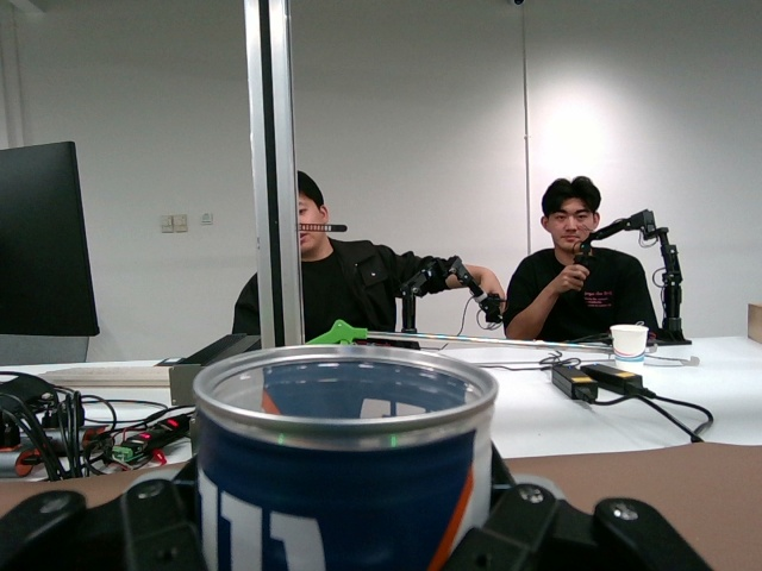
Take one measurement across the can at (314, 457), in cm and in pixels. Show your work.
Physical size ≈ 6.7 cm
Endpoints: (198, 457), (489, 457)
Apparent size = 489 - 198 = 291 px
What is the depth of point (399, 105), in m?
3.304
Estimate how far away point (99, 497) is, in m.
0.475
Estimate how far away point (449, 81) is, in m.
3.303
